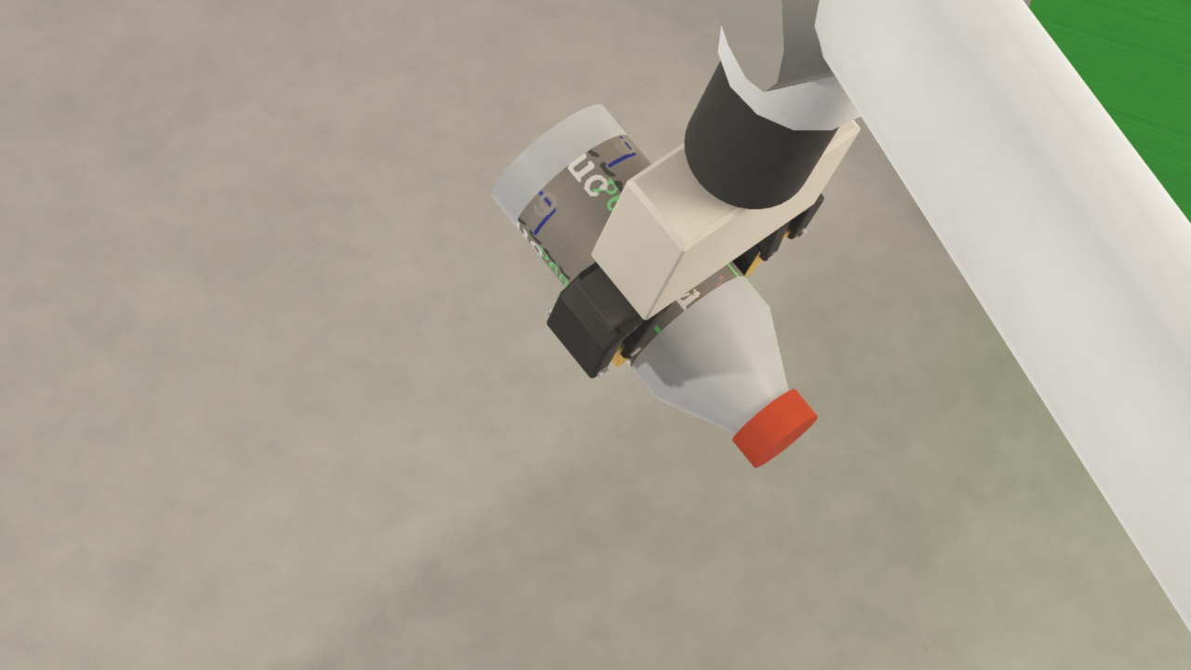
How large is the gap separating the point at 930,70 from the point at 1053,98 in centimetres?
3.9

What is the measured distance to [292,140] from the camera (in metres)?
2.743

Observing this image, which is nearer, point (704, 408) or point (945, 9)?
point (945, 9)

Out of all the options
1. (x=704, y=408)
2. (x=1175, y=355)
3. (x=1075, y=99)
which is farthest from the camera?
(x=704, y=408)

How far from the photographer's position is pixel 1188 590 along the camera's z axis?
72.6 centimetres

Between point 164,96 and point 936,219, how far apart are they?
1992 millimetres

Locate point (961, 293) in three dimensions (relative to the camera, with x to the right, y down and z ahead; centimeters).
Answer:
(29.5, -3.3, 261.4)

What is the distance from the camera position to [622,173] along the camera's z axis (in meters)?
1.186

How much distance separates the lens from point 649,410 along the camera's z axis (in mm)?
2527

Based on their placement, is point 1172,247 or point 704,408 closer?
point 1172,247

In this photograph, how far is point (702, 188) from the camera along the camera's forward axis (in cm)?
108.0

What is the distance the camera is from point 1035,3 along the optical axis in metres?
2.410

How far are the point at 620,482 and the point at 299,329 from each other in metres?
0.303

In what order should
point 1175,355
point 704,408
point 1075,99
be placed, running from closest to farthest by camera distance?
point 1175,355, point 1075,99, point 704,408

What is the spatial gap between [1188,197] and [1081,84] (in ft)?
5.372

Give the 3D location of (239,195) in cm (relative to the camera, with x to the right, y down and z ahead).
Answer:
(-29.6, -11.6, 269.6)

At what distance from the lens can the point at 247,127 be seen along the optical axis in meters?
2.755

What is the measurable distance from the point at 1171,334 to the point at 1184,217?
6.6 centimetres

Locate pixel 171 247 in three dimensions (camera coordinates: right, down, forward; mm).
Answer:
(-347, -72, 2655)

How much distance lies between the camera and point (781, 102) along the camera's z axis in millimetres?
998

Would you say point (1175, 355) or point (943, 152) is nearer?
point (1175, 355)

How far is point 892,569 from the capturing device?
7.927 feet

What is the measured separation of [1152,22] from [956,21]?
1536 mm
